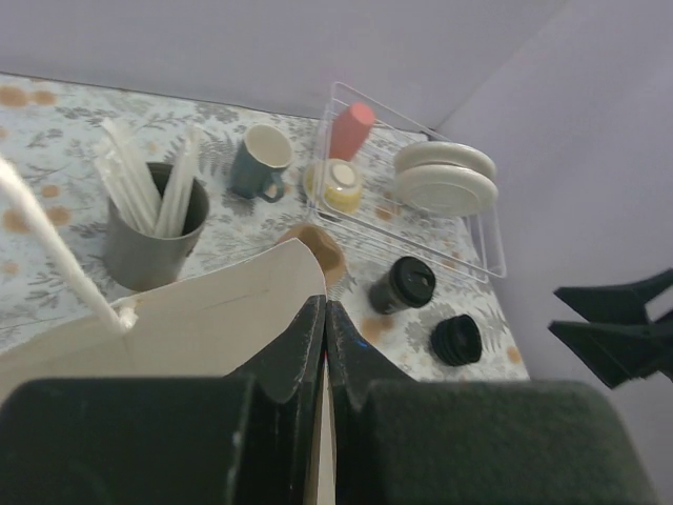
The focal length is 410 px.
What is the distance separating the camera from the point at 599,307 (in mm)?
480

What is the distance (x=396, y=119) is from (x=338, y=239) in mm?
414

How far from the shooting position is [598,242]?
2.583 feet

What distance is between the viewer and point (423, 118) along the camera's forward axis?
41.44 inches

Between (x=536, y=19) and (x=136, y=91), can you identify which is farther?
(x=536, y=19)

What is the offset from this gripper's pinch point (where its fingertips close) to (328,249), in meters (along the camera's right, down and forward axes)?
(0.002, -0.028, 0.516)

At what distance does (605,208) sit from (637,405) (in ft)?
1.218

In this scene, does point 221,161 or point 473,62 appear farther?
point 473,62

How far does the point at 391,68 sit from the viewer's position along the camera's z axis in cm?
85.1

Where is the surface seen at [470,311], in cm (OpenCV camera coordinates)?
(29.9, 11.7, 86.7)

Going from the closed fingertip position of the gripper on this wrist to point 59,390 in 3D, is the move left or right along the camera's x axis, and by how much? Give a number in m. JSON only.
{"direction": "left", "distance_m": 0.020}

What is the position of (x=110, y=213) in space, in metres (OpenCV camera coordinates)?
(-0.235, -0.047, 0.443)

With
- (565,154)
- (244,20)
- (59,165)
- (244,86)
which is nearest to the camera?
(59,165)

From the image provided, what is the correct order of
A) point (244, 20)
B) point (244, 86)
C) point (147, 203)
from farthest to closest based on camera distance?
point (244, 86) → point (244, 20) → point (147, 203)

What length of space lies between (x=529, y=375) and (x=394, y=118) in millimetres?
675

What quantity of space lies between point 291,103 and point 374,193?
253 mm

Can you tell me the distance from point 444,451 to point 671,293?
88.5cm

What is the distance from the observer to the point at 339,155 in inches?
31.90

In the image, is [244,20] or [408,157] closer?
[244,20]

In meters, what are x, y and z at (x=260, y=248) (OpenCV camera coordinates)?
(-0.112, -0.012, 0.683)

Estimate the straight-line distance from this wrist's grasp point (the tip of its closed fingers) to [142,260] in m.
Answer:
0.400

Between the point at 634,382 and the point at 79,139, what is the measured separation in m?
1.038

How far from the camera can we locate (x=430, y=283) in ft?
2.254

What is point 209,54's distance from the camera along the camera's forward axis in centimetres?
68.9

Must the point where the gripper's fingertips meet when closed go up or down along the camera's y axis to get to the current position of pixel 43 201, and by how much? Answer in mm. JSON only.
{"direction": "up", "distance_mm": 92}

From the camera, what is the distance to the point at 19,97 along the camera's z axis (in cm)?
59.4

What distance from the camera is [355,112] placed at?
749 millimetres
